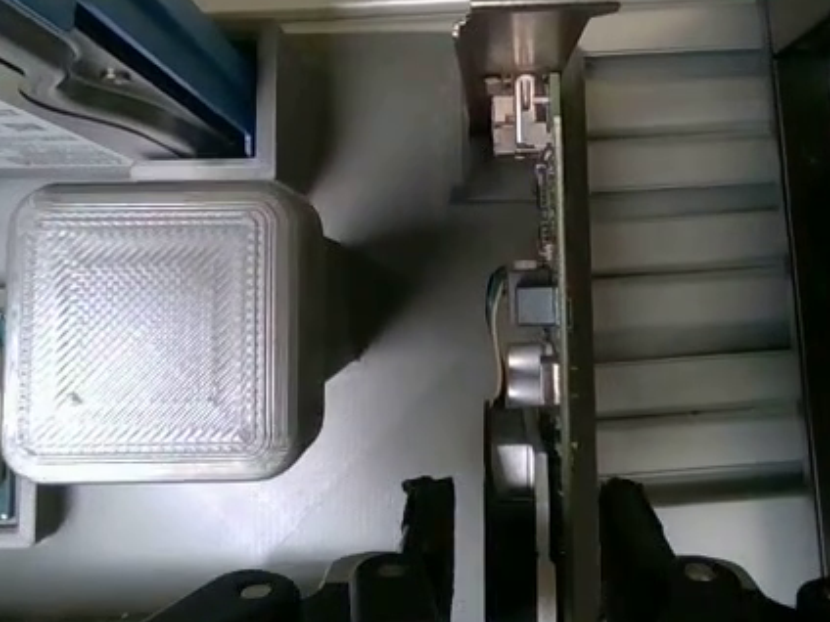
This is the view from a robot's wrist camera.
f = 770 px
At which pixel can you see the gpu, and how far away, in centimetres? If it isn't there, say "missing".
(558, 304), 13.5 cm
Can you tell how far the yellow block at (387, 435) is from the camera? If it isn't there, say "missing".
missing
